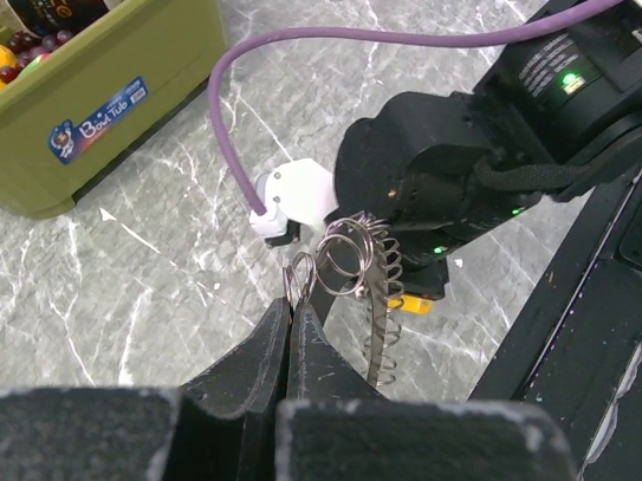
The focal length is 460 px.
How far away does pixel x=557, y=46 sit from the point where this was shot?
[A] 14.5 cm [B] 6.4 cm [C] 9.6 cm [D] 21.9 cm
[D]

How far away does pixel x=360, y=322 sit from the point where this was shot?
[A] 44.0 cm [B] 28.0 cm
[A]

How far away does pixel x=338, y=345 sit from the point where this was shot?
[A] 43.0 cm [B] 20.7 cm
[A]

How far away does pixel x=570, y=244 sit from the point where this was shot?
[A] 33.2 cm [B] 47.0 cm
[B]

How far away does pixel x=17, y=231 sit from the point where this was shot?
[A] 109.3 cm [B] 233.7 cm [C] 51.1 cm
[C]

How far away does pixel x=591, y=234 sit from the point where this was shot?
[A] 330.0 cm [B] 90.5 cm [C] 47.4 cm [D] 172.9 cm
[C]

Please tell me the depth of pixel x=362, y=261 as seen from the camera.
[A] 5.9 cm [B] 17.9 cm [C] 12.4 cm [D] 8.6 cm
[B]

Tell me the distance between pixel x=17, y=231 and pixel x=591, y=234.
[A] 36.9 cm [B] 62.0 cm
[B]

